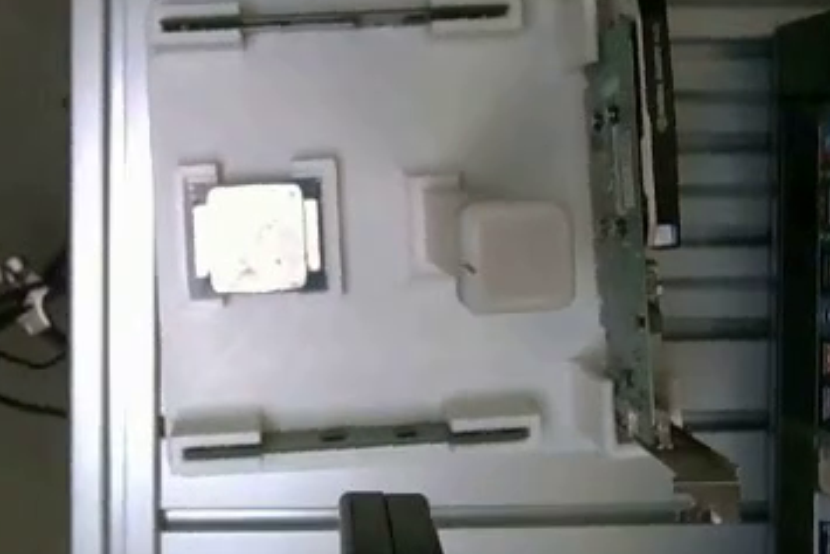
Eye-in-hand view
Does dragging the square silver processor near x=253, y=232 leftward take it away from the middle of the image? Yes.
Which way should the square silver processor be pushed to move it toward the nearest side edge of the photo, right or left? Left.
